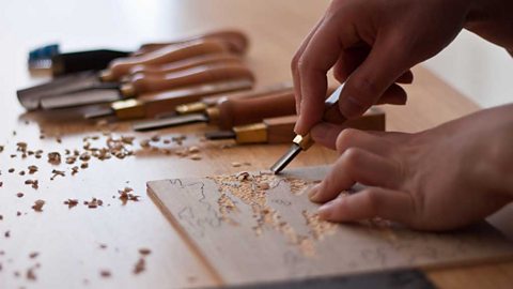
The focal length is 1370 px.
Operator: How far into the scene is the chisel with wooden handle @ (98, 86), counting from the camera?
Robot: Depth: 1.106 m.
Operator: In this picture, how far from the camera is the wooden tool handle @ (162, 57)?
Robot: It's roughly 1.156 m from the lens.
Operator: depth of the surface at (481, 226)
Robot: Somewhere near 0.834 m.
Operator: Depth of the surface at (241, 121) from the viewer?
Robot: Close to 1.034 m.
